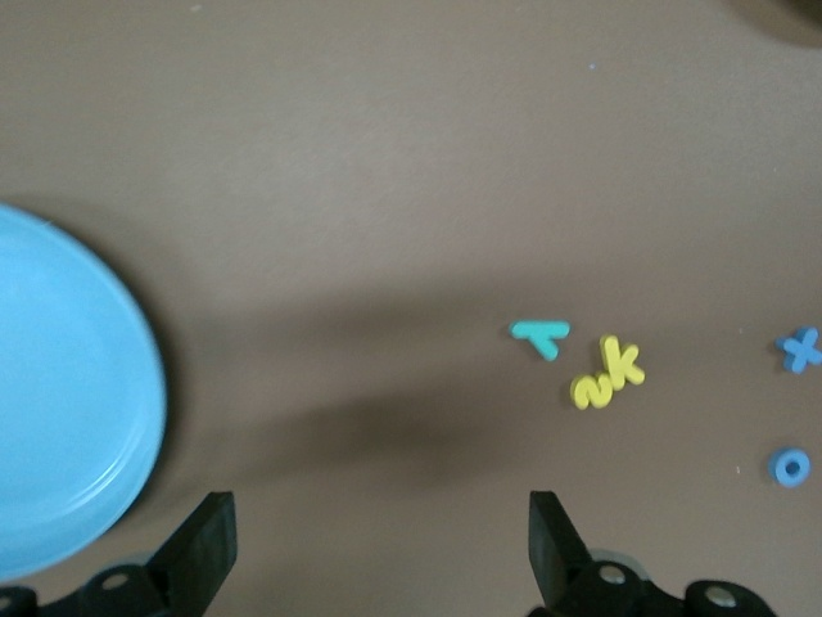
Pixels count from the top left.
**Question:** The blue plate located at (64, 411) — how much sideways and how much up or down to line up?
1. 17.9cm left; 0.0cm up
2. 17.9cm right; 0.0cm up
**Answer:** 1. 17.9cm left; 0.0cm up

